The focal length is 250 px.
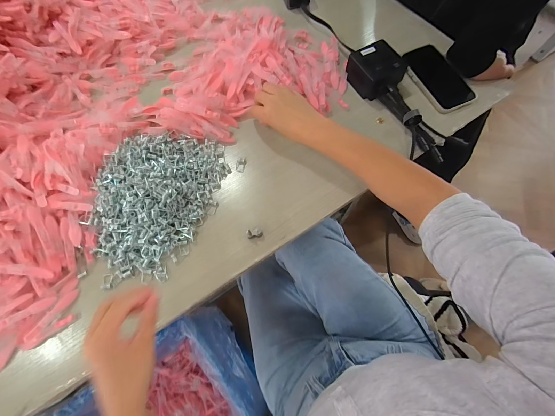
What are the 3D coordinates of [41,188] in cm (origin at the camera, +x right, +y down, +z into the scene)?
(-36.3, -3.0, 39.2)

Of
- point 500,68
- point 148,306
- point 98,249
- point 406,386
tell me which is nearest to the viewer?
point 406,386

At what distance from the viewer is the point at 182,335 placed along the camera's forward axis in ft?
2.275

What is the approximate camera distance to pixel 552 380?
15.9cm

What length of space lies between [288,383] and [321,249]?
11.25 inches

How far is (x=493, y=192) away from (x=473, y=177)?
0.108 m

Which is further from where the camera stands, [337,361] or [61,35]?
[61,35]

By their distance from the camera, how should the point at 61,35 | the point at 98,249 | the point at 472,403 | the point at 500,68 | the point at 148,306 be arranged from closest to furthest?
the point at 472,403 → the point at 148,306 → the point at 98,249 → the point at 500,68 → the point at 61,35

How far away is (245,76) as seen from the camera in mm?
463

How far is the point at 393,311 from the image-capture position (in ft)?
1.518

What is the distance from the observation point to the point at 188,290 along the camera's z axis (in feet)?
1.235

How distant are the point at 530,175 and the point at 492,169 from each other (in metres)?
0.159

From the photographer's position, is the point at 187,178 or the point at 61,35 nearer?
the point at 187,178

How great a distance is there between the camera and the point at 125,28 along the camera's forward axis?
0.525 meters

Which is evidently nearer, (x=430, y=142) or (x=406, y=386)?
(x=406, y=386)

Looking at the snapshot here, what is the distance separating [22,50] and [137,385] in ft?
2.052

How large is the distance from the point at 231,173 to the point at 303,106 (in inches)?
6.34

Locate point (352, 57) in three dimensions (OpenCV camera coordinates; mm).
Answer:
(133, -266, 451)

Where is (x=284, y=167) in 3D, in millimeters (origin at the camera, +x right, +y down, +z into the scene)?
(12, -68, 429)

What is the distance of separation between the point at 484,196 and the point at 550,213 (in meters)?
0.246

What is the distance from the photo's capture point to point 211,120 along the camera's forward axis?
44.9cm

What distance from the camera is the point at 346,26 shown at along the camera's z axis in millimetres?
556

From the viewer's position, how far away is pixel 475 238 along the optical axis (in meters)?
0.244
